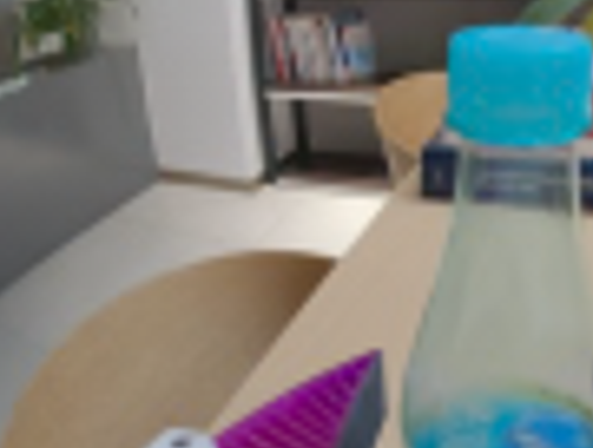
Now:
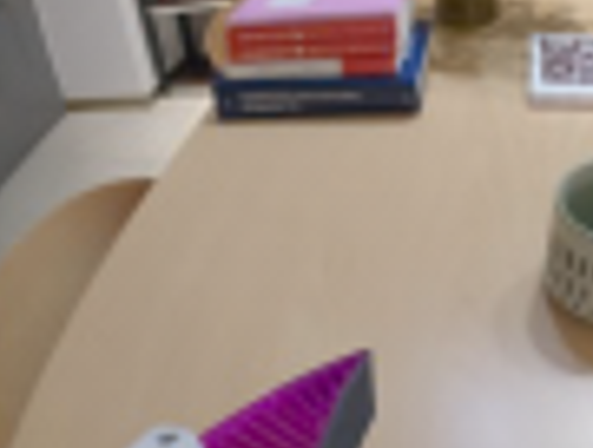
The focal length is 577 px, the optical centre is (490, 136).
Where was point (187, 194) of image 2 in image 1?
[401, 273]
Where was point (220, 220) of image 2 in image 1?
hidden
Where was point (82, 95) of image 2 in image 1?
[179, 166]
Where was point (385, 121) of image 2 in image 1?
out of view
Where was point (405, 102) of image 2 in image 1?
out of view
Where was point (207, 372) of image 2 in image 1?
out of view
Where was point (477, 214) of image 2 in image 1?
out of view
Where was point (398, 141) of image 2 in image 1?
out of view
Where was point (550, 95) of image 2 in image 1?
out of view
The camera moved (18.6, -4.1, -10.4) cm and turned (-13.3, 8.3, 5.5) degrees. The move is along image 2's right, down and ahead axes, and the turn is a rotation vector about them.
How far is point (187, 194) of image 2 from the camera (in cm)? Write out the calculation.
In image 1: (401, 273)
Lens distortion: too large to triangulate
Depth by eye ≈ 53.3 cm
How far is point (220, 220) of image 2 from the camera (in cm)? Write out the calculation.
In image 1: hidden, so can't triangulate
Depth by eye ≈ 50.1 cm
